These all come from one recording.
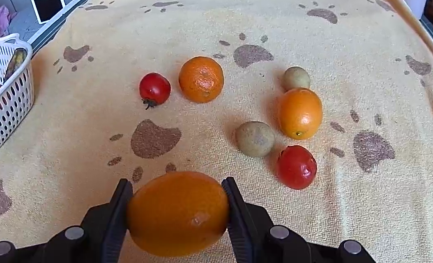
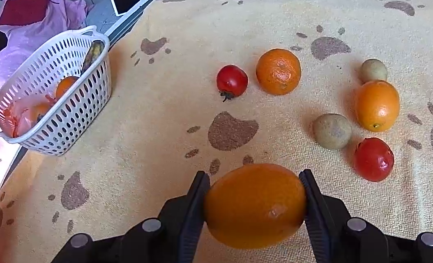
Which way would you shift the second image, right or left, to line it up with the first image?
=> left
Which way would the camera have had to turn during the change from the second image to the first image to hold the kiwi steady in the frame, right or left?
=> left
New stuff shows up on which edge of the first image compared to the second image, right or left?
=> right
